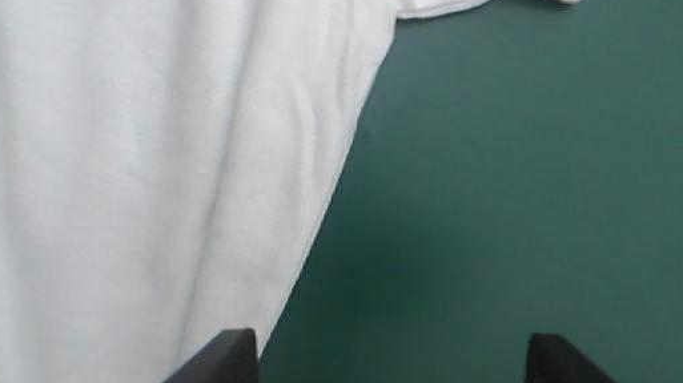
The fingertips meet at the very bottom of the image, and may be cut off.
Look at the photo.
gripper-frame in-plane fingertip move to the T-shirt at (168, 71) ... 6.8 cm left, then 4.0 cm up.
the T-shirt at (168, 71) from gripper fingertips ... 12.9 cm.
